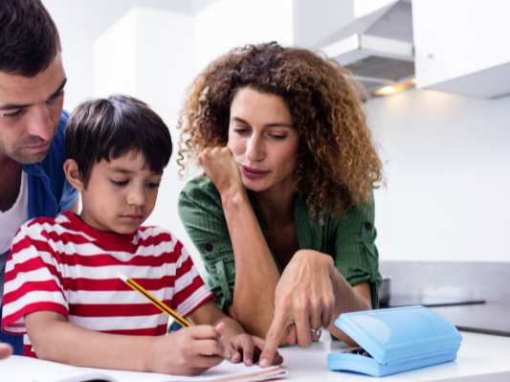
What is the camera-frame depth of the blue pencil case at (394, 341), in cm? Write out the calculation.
Edge pixels: (328, 354), (461, 340)
Physical size parallel to the image plane ≈ 18.7 cm
Apparent size = √((461 − 328)² + (354 − 340)²) = 134 px
Focal length ≈ 510 px
Distance = focal length × physical size ÷ apparent size = 510 × 18.7 ÷ 134 = 71.2 cm
